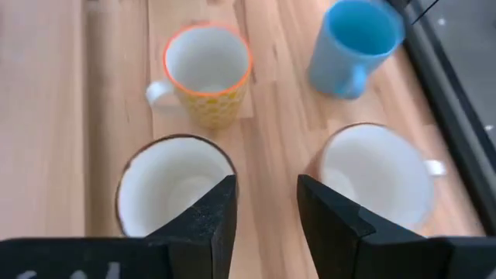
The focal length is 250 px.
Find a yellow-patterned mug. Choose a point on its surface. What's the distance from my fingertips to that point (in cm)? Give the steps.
Where the fingertips would meet: at (273, 183), depth: about 10.9 cm
Yellow-patterned mug: at (207, 59), depth: about 28.2 cm
Forward = object depth - fingertip depth = 28.2 - 10.9 = 17.3 cm
Right of the fingertips: about -5.7 cm
Down from the fingertips: about -11.0 cm
Straight-line distance = sqrt(forward^2 + right^2 + down^2) = sqrt(17.3^2 + (-5.7)^2 + (-11.0)^2) = 21.3 cm
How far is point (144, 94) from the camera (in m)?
0.345
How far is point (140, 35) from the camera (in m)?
0.379
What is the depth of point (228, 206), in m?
0.078
